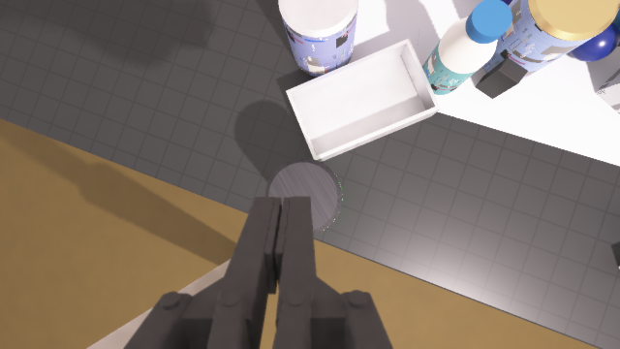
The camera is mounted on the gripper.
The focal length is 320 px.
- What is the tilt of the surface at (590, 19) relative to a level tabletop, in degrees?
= 0
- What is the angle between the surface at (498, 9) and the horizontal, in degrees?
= 0
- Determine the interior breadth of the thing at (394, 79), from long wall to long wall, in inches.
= 3.0
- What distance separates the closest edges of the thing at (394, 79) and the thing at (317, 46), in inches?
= 0.2
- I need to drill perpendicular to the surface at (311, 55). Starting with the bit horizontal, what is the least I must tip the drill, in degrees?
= 0
